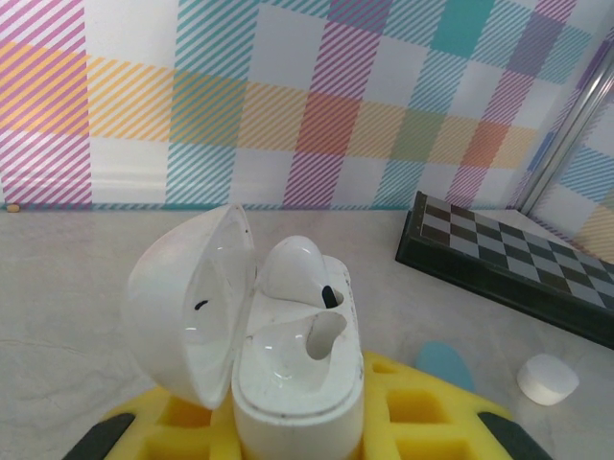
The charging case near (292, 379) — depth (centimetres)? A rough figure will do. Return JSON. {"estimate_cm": 6}
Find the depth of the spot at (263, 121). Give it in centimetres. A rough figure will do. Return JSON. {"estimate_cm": 50}
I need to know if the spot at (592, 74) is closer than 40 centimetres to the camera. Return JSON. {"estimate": false}
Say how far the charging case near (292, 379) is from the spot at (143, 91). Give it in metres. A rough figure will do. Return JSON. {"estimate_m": 0.45}
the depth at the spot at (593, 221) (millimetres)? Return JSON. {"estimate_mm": 759}
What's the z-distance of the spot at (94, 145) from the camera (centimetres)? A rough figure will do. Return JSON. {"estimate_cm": 43}
